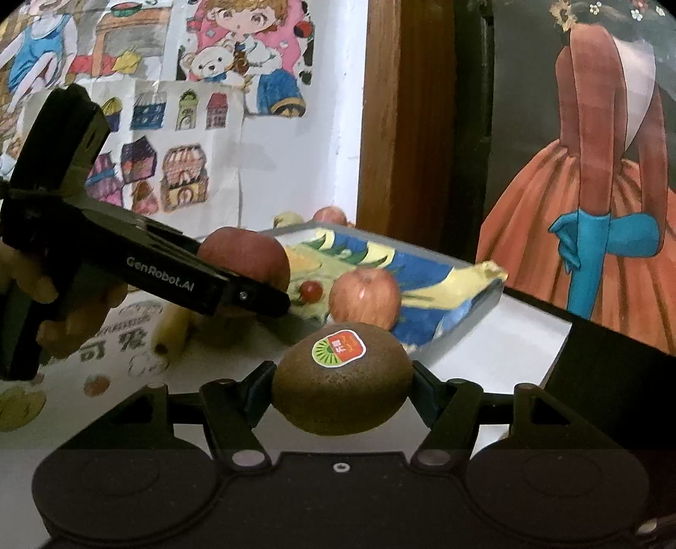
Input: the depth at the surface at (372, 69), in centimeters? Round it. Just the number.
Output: 50
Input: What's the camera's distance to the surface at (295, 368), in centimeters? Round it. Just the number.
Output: 11
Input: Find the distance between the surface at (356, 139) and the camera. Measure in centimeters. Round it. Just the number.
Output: 58
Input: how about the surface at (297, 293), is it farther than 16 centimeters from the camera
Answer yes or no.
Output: Yes.
